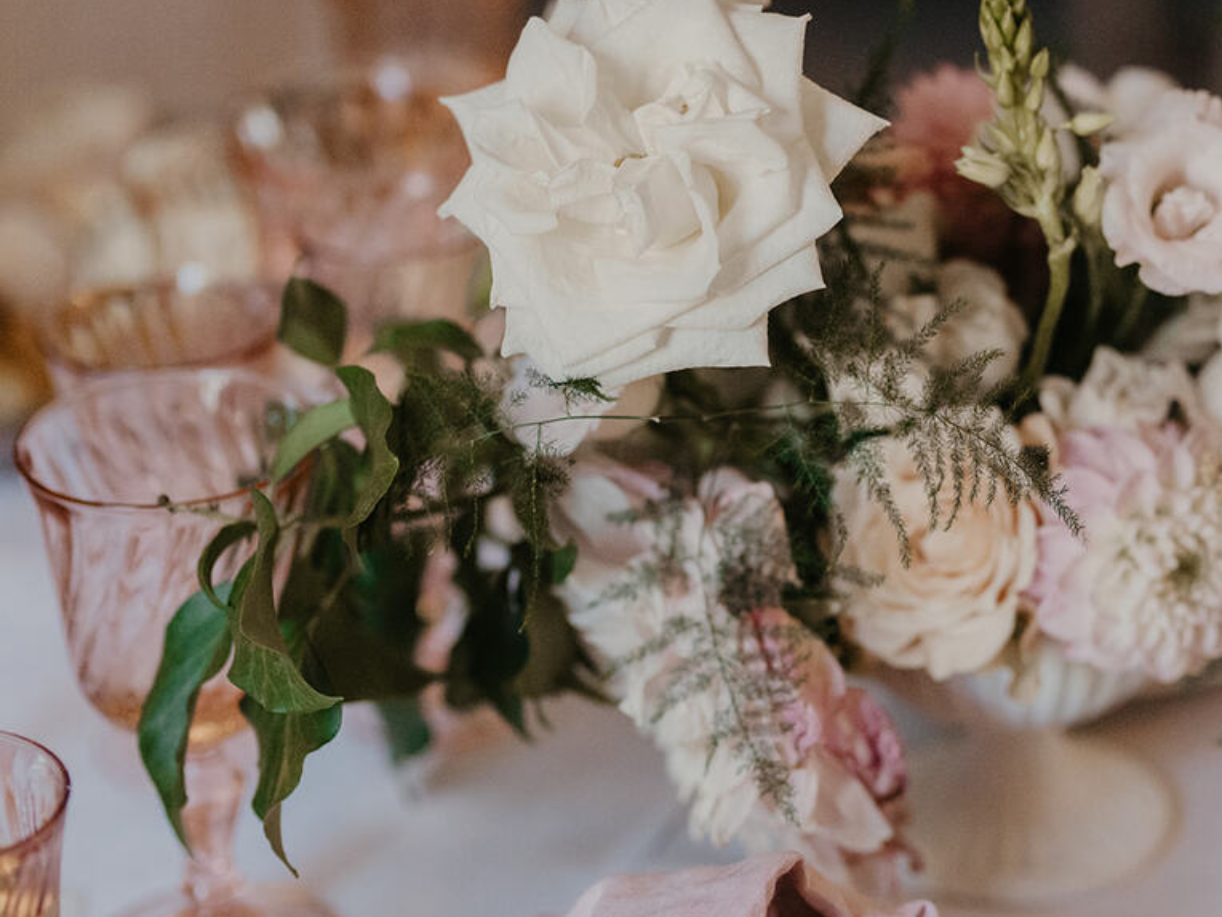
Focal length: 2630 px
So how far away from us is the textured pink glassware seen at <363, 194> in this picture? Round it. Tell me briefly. I'd estimate 101 centimeters.
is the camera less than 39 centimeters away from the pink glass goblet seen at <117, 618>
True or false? false
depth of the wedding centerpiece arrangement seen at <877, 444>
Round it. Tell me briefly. That's 64 centimeters.
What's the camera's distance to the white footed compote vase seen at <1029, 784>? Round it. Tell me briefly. The depth is 74 centimeters.
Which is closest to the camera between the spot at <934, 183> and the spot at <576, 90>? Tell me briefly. The spot at <576, 90> is closer.
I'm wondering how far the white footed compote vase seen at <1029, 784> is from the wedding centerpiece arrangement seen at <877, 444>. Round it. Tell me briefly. About 15 centimeters.
